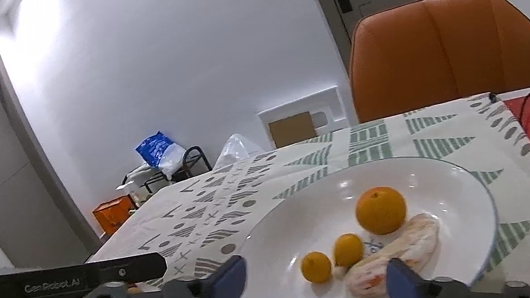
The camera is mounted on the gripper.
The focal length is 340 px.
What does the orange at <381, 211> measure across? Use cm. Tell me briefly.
Best guess: 4.2cm.
